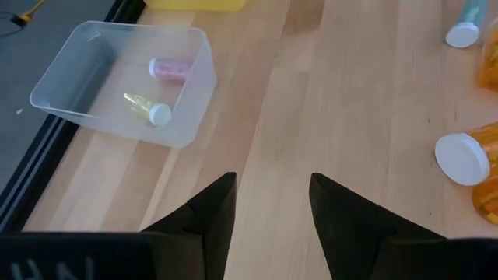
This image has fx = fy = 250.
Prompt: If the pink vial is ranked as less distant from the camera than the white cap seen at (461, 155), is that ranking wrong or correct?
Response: Wrong

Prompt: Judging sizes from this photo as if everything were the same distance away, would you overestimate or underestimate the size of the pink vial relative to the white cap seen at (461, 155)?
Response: Underestimate

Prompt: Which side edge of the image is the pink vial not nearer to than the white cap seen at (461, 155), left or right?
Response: Right

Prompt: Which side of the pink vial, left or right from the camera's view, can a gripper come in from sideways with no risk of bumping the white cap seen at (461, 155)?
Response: Left

